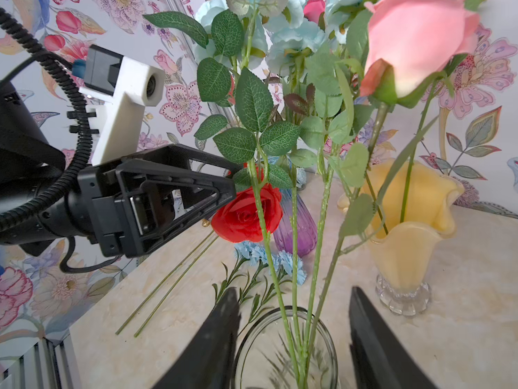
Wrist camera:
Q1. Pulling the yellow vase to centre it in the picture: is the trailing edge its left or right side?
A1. right

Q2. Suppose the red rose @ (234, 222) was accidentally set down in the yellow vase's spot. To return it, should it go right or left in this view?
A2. left

